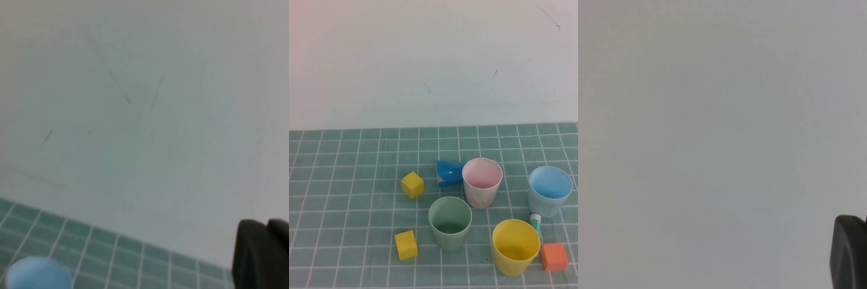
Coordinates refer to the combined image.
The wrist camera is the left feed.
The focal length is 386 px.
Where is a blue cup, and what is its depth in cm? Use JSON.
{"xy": [38, 274], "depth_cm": 49.7}
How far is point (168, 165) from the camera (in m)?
0.65
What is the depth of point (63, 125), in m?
0.66
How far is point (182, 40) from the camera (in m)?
0.57
